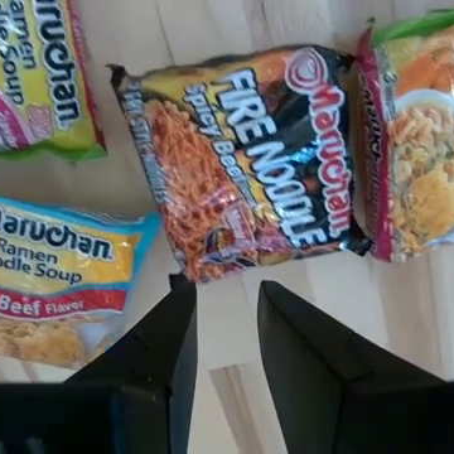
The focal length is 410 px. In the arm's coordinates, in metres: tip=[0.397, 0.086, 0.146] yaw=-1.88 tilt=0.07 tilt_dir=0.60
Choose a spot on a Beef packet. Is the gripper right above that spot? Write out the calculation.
Beef packet: pixel (22, 273)
Going straight down, the gripper lands at: (224, 201)
Error right in the picture ≈ -0.117 m
Error up in the picture ≈ -0.048 m
Picture right, in the arm's axes = (cos(yaw), sin(yaw)) = (cos(-1.88), sin(-1.88)) = (-0.304, -0.953)
Picture up, in the arm's axes = (-sin(yaw), cos(yaw)) = (0.953, -0.304)
Move = error right × picture right + error up × picture up = -0.117 × (-0.304, -0.953) + (-0.048) × (0.953, -0.304) = (-0.010, 0.126) m
Goal = tip + move = (0.397, 0.086) + (-0.010, 0.126) = (0.387, 0.212) m
Length of the move = √((-0.010)² + 0.126²) = 0.126 m
Lined up (within 0.02 m)? 0.126 ≥ 0.02, so no
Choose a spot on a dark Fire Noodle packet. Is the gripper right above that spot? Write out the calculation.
Dark Fire Noodle packet: pixel (255, 159)
Going straight down, the gripper lands at: (224, 201)
Error right in the picture ≈ 0.014 m
Error up in the picture ≈ 0.022 m
Picture right, in the arm's axes = (cos(yaw), sin(yaw)) = (cos(-1.88), sin(-1.88)) = (-0.304, -0.953)
Picture up, in the arm's axes = (-sin(yaw), cos(yaw)) = (0.953, -0.304)
Move = error right × picture right + error up × picture up = 0.014 × (-0.304, -0.953) + 0.022 × (0.953, -0.304) = (0.017, -0.020) m
Goal = tip + move = (0.397, 0.086) + (0.017, -0.020) = (0.414, 0.066) m
Length of the move = √(0.017² + (-0.020)²) = 0.026 m
Lined up (within 0.02 m)? 0.026 ≥ 0.02, so no
